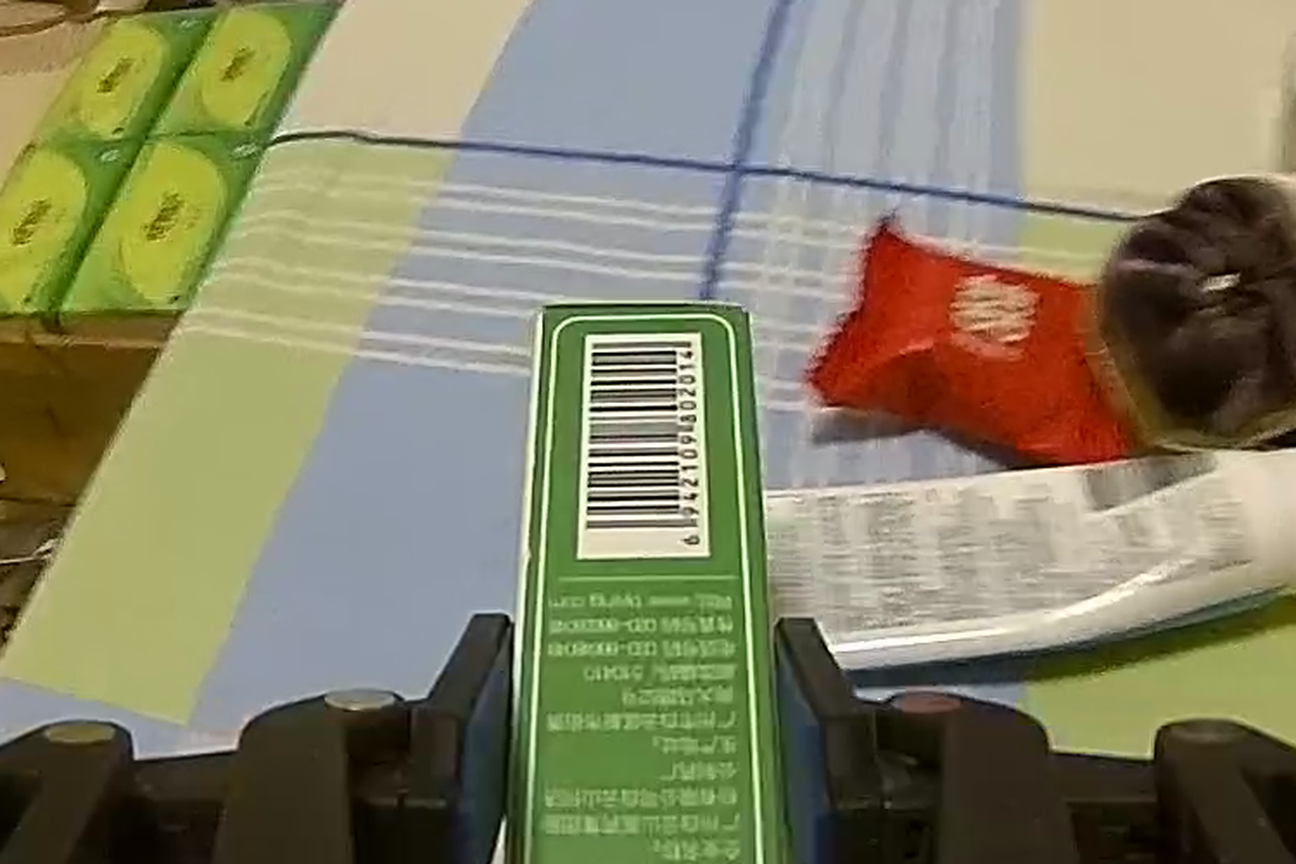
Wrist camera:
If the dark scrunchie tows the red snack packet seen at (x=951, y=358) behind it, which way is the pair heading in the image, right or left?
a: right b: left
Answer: a
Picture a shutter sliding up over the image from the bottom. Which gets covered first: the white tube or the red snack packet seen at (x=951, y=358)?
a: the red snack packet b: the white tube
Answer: b
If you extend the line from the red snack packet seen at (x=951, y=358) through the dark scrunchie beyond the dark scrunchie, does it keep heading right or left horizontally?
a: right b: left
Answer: a
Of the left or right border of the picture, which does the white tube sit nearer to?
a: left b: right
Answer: b
